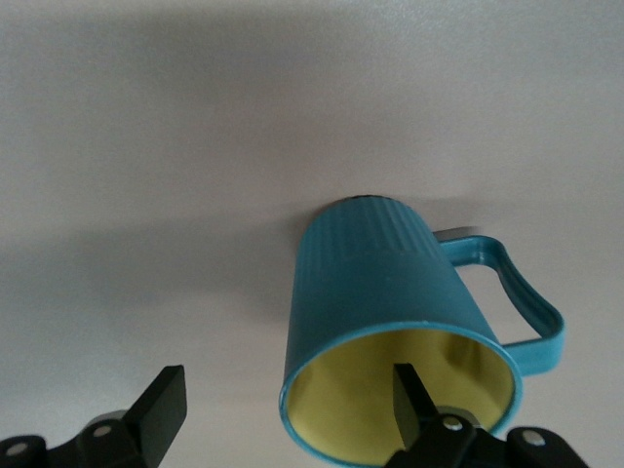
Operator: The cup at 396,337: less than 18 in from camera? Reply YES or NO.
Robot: YES.
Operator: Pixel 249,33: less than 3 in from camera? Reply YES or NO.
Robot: NO.
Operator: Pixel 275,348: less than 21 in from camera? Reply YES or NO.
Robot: YES.
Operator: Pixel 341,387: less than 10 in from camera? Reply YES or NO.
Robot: YES.
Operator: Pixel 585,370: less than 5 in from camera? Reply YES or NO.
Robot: NO.
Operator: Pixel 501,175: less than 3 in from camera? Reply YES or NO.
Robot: NO.
